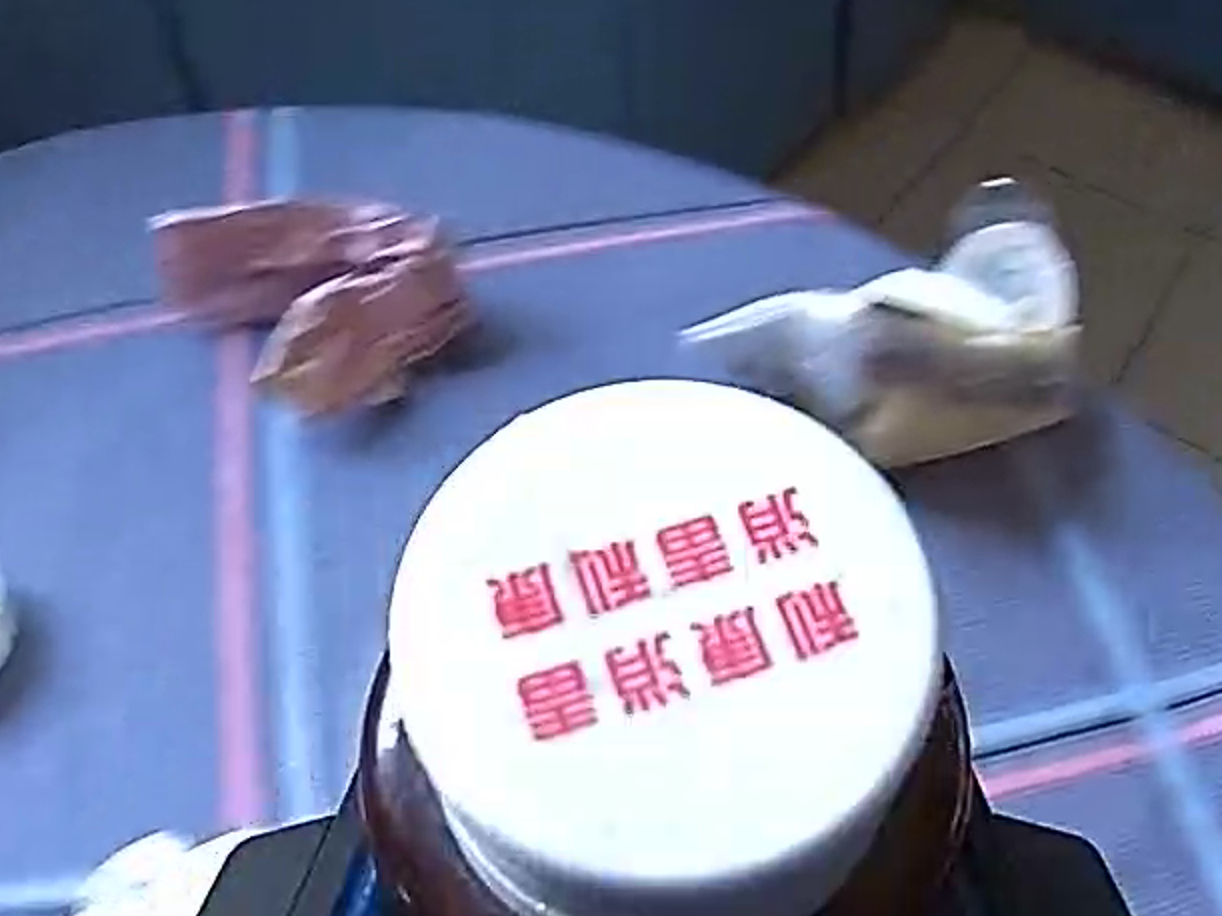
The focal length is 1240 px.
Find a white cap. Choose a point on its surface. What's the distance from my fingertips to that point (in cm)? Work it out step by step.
Where the fingertips would meet: at (659, 767), depth ≈ 13.1 cm
White cap: at (661, 615), depth ≈ 6.3 cm
Ahead = object depth - fingertip depth = 6.3 - 13.1 = -6.8 cm
Right of the fingertips ≈ 0.0 cm
Down from the fingertips ≈ -2.6 cm
Total distance = √(ahead² + right² + down²) = √((-6.8)² + 0.0² + (-2.6)²) = 7.3 cm
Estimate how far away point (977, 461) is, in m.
0.264
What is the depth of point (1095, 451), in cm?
26.5
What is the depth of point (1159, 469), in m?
0.261
